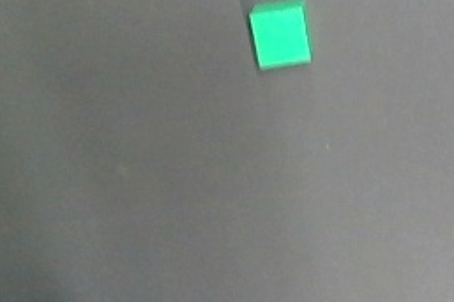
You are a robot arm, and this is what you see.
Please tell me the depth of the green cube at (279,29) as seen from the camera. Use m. 0.445 metres
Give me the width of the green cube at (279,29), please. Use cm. 3.6 centimetres
